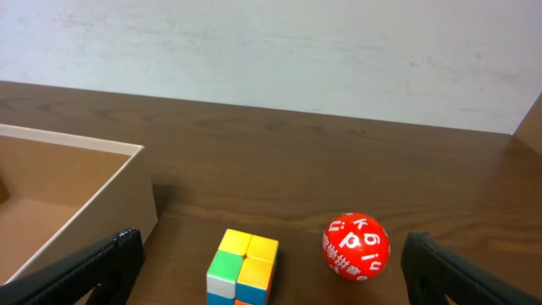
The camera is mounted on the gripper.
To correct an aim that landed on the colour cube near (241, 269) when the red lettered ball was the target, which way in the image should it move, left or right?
right

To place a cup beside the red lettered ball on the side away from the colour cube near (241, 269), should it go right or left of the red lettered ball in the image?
right

